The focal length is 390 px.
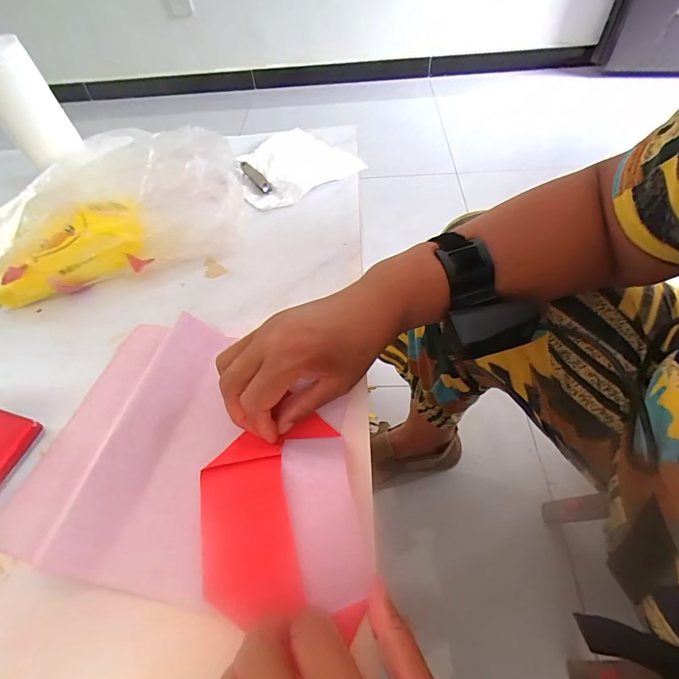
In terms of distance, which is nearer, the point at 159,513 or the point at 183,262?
the point at 159,513

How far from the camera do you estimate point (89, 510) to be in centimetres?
24.6

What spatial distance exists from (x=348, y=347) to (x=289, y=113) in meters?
1.310

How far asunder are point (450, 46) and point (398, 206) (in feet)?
1.752

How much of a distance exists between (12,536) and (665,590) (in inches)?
17.44

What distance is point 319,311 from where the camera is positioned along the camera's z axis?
0.272 m

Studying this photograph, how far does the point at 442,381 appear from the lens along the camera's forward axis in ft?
1.605

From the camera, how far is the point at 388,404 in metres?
0.678

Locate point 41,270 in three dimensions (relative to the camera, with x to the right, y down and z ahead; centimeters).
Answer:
(-28.3, -6.5, 36.9)

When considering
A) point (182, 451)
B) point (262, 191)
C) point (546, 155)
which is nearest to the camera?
point (182, 451)

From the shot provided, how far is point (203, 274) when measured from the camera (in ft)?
1.308

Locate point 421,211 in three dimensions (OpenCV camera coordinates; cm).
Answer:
(22.6, -35.5, 106.9)

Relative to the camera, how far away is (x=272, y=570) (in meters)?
0.231

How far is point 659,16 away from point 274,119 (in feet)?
4.036

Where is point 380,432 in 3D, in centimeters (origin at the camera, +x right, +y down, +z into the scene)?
(7.2, 16.2, 67.3)

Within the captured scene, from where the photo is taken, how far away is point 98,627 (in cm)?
22.8

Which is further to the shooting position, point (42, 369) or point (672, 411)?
point (42, 369)

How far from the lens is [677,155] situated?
0.231 metres

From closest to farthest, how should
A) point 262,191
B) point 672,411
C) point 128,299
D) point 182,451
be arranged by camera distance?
1. point 672,411
2. point 182,451
3. point 128,299
4. point 262,191

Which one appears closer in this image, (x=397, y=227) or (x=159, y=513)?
(x=159, y=513)

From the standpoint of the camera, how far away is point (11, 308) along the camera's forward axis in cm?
38.5

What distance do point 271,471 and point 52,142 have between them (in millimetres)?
437

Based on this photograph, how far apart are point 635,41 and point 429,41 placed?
2.261 ft
